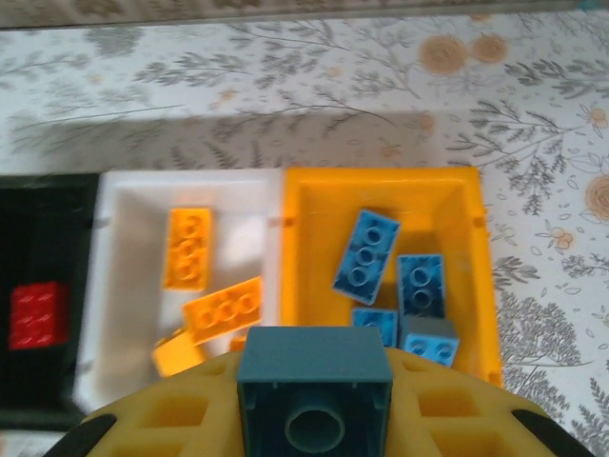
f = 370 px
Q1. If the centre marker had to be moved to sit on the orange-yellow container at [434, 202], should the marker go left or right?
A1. right

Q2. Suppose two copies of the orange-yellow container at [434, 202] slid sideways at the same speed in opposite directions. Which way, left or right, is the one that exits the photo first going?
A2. right

